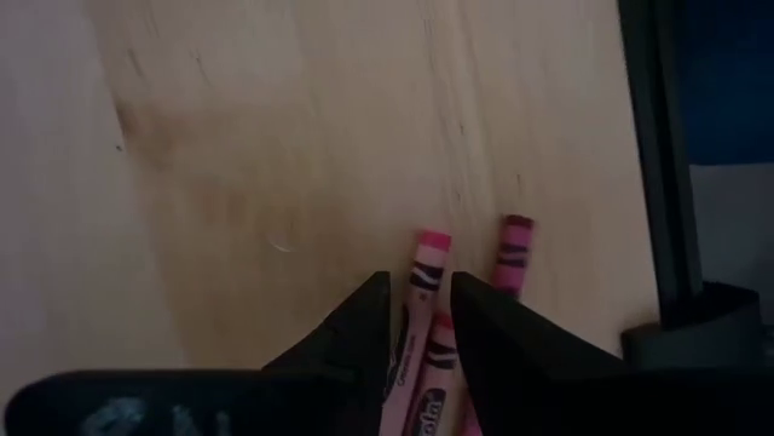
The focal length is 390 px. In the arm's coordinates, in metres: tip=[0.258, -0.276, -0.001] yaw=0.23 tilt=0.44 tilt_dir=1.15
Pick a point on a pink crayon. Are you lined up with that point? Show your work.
Pink crayon: at (426, 259)
Where the gripper would land: (425, 289)
Error right in the picture ≈ 0.000 m
Error up in the picture ≈ 0.008 m
Picture right, in the arm's axes = (cos(yaw), sin(yaw)) = (cos(0.23), sin(0.23)) = (0.974, 0.228)
Picture up, in the arm's axes = (-sin(yaw), cos(yaw)) = (-0.228, 0.974)
Move = error right × picture right + error up × picture up = 0.000 × (0.974, 0.228) + 0.008 × (-0.228, 0.974) = (-0.002, 0.008) m
Target = tip + move = (0.258, -0.276) + (-0.002, 0.008) = (0.256, -0.268) m
Distance to move = √((-0.002)² + 0.008²) = 0.008 m
Lined up (within 0.02 m)? 0.008 < 0.02, so yes
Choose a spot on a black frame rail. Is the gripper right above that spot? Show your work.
Black frame rail: at (659, 182)
Where the gripper would land: (425, 289)
Error right in the picture ≈ 0.086 m
Error up in the picture ≈ 0.031 m
Picture right, in the arm's axes = (cos(yaw), sin(yaw)) = (cos(0.23), sin(0.23)) = (0.974, 0.228)
Picture up, in the arm's axes = (-sin(yaw), cos(yaw)) = (-0.228, 0.974)
Move = error right × picture right + error up × picture up = 0.086 × (0.974, 0.228) + 0.031 × (-0.228, 0.974) = (0.077, 0.050) m
Target = tip + move = (0.258, -0.276) + (0.077, 0.050) = (0.335, -0.226) m
Distance to move = √(0.077² + 0.050²) = 0.092 m
Lined up (within 0.02 m)? 0.092 ≥ 0.02, so no
